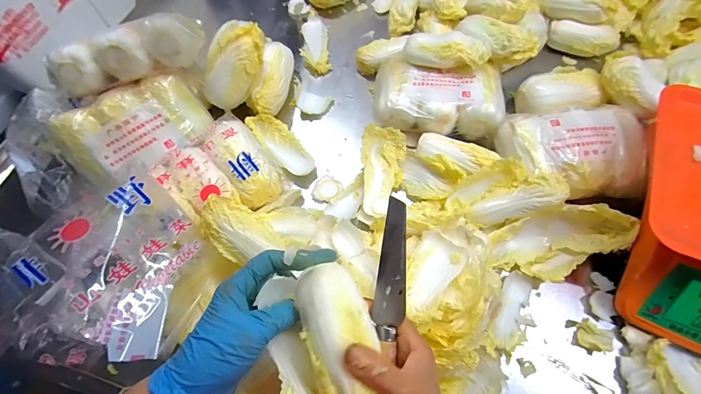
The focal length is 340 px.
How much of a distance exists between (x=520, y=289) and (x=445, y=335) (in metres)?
0.14

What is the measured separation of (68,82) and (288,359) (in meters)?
0.45

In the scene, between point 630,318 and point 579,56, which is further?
point 579,56

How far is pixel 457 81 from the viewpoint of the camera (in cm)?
50.6

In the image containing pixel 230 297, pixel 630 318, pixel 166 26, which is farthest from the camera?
pixel 166 26

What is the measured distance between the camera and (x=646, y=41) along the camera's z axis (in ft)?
1.88

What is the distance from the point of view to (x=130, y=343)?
301 millimetres

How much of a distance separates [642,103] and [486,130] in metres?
0.20

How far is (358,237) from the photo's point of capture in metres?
0.42

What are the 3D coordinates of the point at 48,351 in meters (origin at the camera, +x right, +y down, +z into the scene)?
(-0.343, 0.175, 0.392)

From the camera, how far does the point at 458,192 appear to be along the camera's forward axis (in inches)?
17.94

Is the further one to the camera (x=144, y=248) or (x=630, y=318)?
(x=630, y=318)

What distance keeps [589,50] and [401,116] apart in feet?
1.19

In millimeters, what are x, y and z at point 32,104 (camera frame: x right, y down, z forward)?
(-412, -119, 448)

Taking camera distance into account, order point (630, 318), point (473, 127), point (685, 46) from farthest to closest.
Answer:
point (685, 46)
point (473, 127)
point (630, 318)

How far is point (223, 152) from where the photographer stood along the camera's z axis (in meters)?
0.46

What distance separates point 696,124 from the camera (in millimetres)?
399

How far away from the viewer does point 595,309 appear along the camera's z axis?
1.362 ft

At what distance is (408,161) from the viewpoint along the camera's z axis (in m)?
0.51

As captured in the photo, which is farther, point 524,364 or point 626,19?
point 626,19

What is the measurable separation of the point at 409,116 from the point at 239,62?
258mm

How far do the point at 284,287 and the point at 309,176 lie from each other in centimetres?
26.3

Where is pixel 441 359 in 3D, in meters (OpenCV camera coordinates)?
(0.094, 0.167, 0.353)
